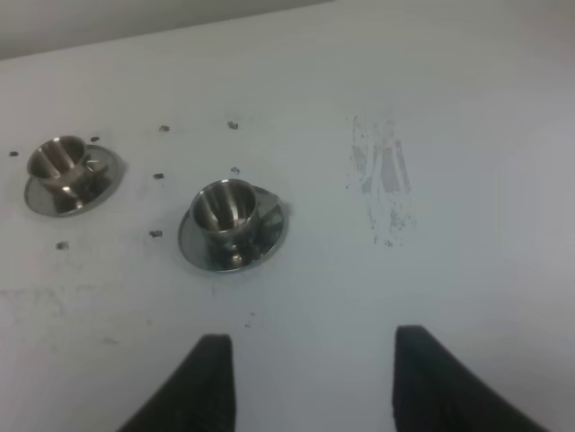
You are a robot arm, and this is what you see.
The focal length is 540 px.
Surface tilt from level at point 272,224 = 36°
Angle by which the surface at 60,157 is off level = 36°
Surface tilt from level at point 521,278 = 0°
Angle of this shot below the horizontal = 49°
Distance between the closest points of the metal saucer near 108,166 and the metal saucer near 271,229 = 9.4 centimetres
